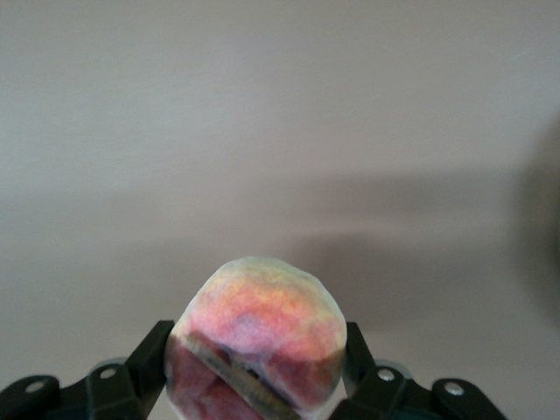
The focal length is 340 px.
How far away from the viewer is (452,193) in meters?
0.25

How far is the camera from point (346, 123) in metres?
0.24

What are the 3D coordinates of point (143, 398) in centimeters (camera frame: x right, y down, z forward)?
(-4.9, 6.6, 11.9)

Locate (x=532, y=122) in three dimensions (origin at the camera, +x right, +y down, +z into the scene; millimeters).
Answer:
(174, -62, 234)

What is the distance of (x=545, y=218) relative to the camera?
0.24m

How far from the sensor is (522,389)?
10.58 inches

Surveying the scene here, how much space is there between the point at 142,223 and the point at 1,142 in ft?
0.42

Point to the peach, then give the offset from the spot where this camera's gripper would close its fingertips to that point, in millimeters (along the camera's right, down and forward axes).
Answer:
[258,342], offset (3, -14, -47)

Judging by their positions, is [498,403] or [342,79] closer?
[342,79]

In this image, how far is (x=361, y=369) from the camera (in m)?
0.12

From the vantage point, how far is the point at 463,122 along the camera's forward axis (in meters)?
0.24

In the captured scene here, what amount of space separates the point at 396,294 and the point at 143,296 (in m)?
0.21

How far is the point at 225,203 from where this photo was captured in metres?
0.26

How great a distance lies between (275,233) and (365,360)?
15.3 cm

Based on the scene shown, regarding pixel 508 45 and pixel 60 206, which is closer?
pixel 508 45

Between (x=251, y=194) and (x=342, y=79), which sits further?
(x=251, y=194)

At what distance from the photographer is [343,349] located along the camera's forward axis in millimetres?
126

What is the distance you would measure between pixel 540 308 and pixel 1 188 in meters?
0.44
